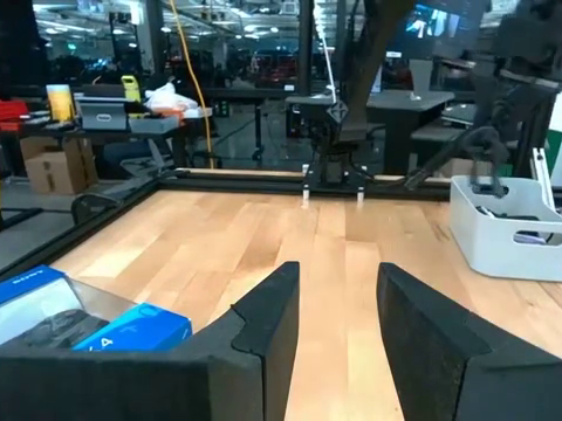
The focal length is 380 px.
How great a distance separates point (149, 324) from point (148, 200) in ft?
1.701

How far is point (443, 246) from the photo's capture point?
1.806ft

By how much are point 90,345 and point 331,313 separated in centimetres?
23.1

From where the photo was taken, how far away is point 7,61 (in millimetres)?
3361

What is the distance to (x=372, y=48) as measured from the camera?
60.6cm

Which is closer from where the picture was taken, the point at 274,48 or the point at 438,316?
the point at 438,316

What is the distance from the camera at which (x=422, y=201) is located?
2.415 feet

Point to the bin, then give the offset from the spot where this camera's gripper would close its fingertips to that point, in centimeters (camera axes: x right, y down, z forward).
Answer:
(518, 228), offset (26.4, 0.1, 32.1)

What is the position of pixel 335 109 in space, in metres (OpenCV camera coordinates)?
(0.103, -0.190, 0.710)

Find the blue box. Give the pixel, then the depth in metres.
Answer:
(43, 322), 0.334 metres

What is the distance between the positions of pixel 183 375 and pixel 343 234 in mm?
574

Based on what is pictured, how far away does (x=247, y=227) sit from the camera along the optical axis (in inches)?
24.85

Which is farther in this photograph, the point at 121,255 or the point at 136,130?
the point at 136,130

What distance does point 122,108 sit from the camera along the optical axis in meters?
2.128

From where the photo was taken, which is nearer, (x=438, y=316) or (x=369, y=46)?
(x=438, y=316)

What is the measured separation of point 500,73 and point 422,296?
0.416m

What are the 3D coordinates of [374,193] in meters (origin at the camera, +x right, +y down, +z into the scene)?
(0.187, -0.034, 0.748)

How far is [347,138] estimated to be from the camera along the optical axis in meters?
0.704

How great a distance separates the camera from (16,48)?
344.3 centimetres
